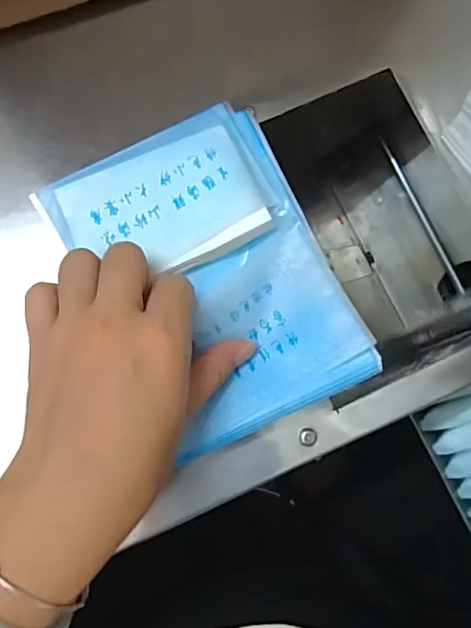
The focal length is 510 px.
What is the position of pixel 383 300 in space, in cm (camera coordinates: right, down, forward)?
(12.8, -1.2, 45.0)

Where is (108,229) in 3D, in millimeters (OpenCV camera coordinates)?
(-67, -45, 266)

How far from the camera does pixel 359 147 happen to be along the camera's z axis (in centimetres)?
48.1

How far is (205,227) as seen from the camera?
26.4 cm

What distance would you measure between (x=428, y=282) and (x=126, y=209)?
0.29 meters

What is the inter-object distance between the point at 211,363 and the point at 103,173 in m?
0.12

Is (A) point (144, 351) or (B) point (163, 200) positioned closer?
(A) point (144, 351)

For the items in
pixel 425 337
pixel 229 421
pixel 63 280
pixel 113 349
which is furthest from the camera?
pixel 425 337

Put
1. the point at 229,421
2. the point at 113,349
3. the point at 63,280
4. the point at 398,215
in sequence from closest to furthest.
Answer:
1. the point at 113,349
2. the point at 63,280
3. the point at 229,421
4. the point at 398,215

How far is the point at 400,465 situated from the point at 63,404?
382mm

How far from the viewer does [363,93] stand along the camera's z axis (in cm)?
45.4

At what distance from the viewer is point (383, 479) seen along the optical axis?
49.6cm

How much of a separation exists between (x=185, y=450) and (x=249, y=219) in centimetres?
12.0

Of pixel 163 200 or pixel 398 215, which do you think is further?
pixel 398 215

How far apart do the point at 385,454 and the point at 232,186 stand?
0.34 metres

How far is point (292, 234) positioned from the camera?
269 millimetres

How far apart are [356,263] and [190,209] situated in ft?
0.70

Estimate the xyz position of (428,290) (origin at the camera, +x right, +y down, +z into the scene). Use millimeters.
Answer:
(166, -21, 450)

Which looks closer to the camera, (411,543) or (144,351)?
(144,351)

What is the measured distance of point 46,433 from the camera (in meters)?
0.20

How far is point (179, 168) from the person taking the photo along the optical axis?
0.891ft

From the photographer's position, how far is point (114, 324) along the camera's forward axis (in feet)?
0.71

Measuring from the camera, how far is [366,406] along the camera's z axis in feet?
0.96
